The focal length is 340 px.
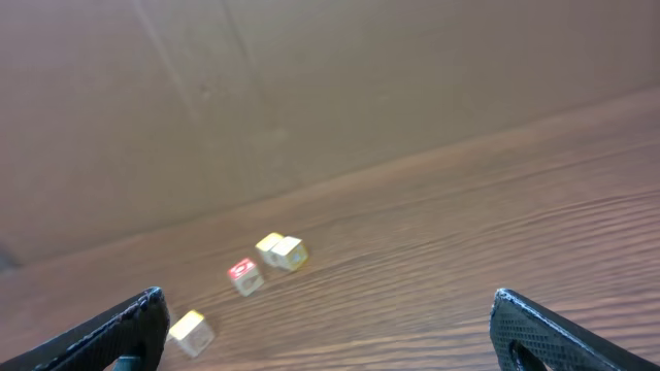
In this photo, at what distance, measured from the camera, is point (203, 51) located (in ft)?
1.87

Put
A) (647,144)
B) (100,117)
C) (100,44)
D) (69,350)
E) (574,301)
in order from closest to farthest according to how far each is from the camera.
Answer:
(69,350)
(574,301)
(647,144)
(100,44)
(100,117)

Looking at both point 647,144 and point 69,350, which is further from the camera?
point 647,144

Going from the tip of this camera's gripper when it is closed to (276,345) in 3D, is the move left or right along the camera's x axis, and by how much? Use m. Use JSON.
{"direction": "left", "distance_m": 0.050}

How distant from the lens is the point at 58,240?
0.81 meters

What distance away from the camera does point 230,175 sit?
671mm

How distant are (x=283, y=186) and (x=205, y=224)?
0.17 meters

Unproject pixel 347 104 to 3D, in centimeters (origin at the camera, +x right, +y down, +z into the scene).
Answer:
(3.5, -13.9, 58.8)

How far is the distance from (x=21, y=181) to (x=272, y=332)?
75.7 cm

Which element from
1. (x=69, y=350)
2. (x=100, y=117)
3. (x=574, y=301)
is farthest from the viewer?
(x=100, y=117)

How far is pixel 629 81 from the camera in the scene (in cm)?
52.5

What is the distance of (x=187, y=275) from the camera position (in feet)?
1.70

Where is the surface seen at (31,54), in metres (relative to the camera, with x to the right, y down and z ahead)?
(-0.538, -0.237, 0.604)

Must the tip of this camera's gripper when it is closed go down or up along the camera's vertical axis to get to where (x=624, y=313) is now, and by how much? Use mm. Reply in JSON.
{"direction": "down", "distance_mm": 61}

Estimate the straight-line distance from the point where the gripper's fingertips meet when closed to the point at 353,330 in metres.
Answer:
0.25

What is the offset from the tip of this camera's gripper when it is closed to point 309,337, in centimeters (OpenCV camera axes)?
(-1.6, 11.6, 23.3)

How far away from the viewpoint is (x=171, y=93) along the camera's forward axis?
1.995ft

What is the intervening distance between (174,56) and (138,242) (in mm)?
395

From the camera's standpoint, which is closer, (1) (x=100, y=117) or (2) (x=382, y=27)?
(2) (x=382, y=27)

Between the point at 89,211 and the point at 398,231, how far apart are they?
71.5 cm

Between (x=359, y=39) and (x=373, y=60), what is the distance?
0.04m

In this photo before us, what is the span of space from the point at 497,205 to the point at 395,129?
246mm

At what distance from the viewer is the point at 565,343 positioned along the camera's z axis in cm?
6.6

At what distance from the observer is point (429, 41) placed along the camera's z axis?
532 mm

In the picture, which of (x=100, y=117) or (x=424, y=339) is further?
(x=100, y=117)

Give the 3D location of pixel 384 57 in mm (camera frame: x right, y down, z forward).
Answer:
(94, -208, 548)

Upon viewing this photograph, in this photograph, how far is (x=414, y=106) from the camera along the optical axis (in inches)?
22.75
